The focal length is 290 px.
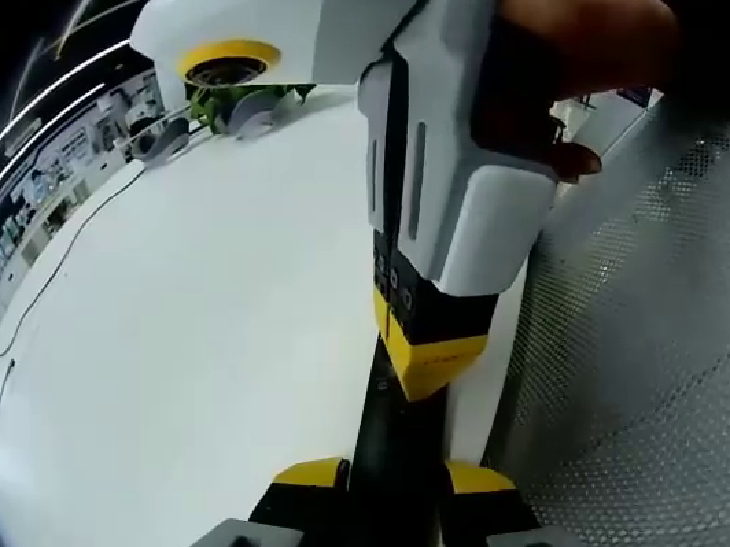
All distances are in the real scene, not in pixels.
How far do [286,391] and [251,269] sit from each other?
0.105 metres

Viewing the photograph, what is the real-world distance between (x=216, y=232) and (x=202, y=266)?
0.048m

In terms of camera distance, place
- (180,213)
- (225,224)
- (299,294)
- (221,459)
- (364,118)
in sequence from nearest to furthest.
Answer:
(221,459) < (299,294) < (225,224) < (180,213) < (364,118)

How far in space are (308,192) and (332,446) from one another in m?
0.234

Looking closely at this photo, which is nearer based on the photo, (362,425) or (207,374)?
(362,425)

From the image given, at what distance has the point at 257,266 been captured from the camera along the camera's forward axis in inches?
8.31

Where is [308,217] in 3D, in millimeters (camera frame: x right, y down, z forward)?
(-50, -50, 249)

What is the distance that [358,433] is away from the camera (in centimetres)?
11.6

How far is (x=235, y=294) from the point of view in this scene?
19.4cm

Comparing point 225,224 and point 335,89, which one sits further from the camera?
point 335,89

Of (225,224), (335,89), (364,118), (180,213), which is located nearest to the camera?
(225,224)

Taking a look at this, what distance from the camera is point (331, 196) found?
27.0 cm

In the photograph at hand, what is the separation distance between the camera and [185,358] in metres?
0.160

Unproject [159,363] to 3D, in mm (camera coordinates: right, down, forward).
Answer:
(-146, 55, 159)

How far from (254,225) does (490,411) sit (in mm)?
238

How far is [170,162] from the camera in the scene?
497 millimetres

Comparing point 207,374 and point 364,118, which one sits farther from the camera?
point 364,118

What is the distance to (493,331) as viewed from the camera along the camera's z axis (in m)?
0.154

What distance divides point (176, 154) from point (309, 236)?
57.1cm

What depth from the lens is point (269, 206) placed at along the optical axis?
0.272 metres

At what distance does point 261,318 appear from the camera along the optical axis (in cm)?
17.6

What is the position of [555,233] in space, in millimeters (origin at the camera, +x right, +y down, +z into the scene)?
(144, -36, 187)

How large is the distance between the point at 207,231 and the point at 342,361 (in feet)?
0.675
